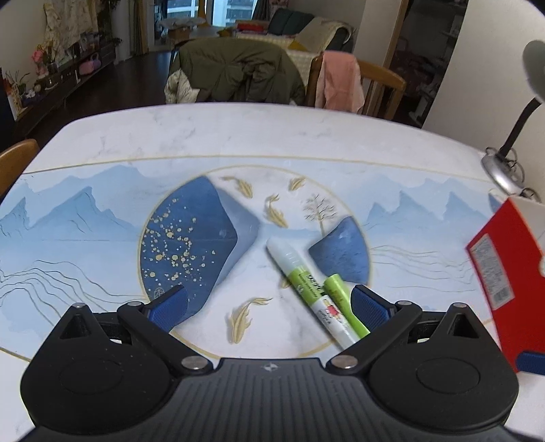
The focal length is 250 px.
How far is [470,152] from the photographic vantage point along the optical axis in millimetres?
541

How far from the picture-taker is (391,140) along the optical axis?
46.4 centimetres

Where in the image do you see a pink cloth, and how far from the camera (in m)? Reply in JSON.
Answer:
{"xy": [340, 82], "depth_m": 0.923}

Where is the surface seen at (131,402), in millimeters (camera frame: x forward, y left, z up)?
(39, 30, -38)

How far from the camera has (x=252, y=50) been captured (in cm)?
91.5

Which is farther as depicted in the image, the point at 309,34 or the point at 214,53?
the point at 309,34

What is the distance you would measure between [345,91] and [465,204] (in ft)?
2.645

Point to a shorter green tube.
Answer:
(344, 306)

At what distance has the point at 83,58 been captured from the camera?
2116 mm

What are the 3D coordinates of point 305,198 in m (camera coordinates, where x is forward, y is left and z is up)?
(0.318, -0.045, 0.036)

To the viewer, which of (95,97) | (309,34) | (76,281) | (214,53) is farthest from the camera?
(95,97)

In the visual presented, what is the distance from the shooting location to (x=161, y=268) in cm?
23.3

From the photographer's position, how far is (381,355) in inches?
2.48

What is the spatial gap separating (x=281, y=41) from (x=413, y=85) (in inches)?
78.58

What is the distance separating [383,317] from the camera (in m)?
0.098

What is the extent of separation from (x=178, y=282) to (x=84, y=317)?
15.8cm

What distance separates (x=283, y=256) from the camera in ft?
0.797

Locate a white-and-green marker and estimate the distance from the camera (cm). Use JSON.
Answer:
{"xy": [308, 291], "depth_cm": 21.9}

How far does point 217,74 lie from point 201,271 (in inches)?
40.67

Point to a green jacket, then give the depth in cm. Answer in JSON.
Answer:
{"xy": [238, 75], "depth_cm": 98.2}

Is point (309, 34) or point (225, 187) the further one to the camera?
point (309, 34)
